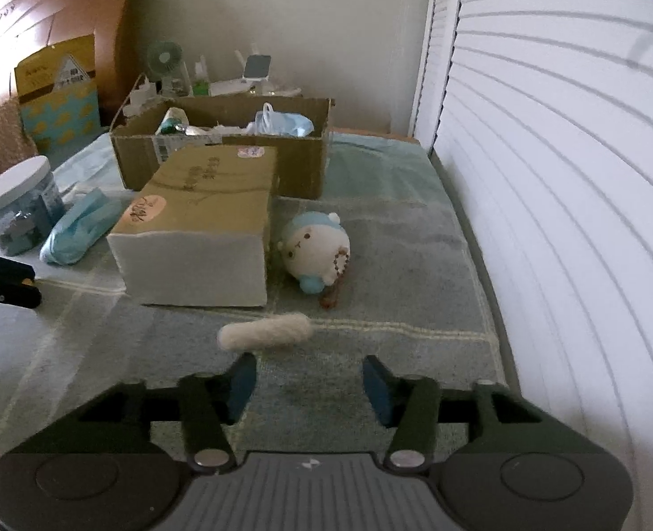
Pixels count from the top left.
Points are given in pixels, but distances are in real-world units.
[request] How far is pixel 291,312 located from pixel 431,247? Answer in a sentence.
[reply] It comes to 0.131 metres.
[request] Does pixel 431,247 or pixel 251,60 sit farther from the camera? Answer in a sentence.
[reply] Pixel 251,60 is more distant.
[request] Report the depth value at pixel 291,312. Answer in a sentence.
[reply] I'd say 0.206 metres.
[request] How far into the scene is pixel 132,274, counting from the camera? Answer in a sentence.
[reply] Pixel 132,274 sits about 0.185 metres away.
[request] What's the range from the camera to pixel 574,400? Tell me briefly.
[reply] About 0.126 metres.
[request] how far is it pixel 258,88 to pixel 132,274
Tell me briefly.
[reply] Best guess: 0.749 metres.
